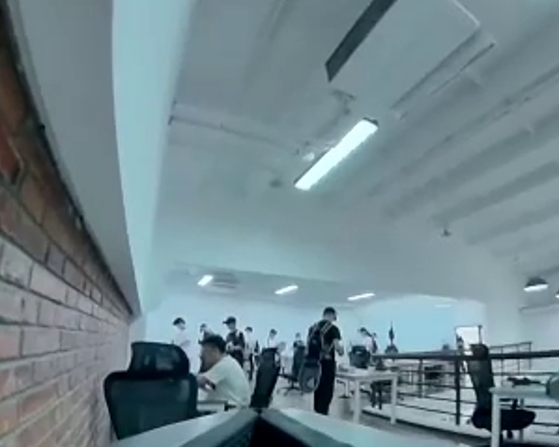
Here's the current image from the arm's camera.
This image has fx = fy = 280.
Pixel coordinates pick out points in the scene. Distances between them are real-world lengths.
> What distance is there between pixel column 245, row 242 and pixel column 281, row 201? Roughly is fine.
Just about 0.8 meters.
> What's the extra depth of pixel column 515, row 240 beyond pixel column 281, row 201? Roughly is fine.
by 0.7 meters
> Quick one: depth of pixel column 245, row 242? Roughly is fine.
The camera is 3.5 meters from pixel column 245, row 242.
